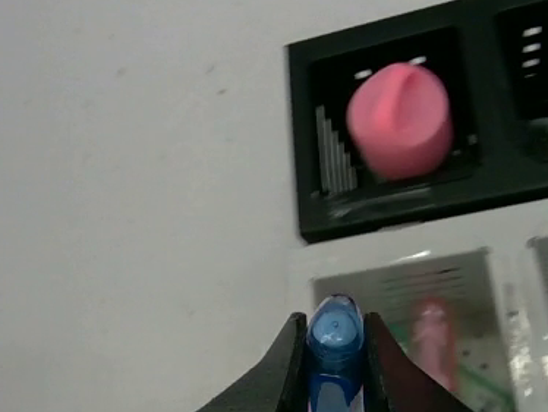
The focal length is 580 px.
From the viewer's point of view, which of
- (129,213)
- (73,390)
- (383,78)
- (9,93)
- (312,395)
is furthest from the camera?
(9,93)

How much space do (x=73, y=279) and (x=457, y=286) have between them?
1.028ft

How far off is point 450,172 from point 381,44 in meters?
0.078

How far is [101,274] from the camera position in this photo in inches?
17.85

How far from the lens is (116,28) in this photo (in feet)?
1.836

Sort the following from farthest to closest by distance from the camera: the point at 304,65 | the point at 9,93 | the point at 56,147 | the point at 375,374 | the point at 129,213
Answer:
the point at 9,93
the point at 56,147
the point at 129,213
the point at 304,65
the point at 375,374

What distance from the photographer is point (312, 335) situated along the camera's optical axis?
0.123 meters

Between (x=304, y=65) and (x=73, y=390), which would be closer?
(x=304, y=65)

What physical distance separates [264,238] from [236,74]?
150 mm

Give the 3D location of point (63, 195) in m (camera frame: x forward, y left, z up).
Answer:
(0.501, 0.172, 0.007)

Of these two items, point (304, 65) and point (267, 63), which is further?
point (267, 63)

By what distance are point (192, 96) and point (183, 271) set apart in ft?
0.499

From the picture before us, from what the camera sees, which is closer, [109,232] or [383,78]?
[383,78]

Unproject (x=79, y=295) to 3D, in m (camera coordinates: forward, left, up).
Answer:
(0.453, 0.147, -0.069)

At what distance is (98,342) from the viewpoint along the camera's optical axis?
1.411 ft

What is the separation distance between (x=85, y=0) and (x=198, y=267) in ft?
1.050

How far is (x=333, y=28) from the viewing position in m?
0.465

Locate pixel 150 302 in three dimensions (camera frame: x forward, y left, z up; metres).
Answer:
(0.427, 0.089, -0.071)

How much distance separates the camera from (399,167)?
24.5cm

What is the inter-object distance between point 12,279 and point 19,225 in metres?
0.048

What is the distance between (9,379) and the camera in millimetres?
446

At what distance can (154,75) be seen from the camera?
1.695 ft

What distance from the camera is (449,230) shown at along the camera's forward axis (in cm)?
23.0
